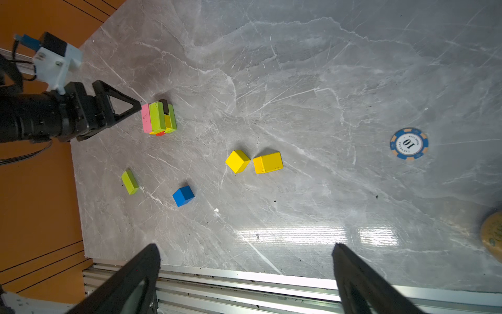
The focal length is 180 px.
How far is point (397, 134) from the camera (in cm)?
24.7
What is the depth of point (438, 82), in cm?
22.8
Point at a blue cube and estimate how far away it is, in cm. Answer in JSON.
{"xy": [183, 195], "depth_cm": 39.1}
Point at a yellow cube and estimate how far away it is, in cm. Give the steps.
Position in the image: (238, 160)
Edge pixels: (230, 154), (244, 168)
Size in the image = sqrt((244 - 230)^2 + (168 - 154)^2) = 20 px
Actual size: about 3.6 cm
Distance = focal length * actual size / size in the image = 180 * 3.6 / 20 = 32.4 cm
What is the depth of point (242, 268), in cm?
36.3
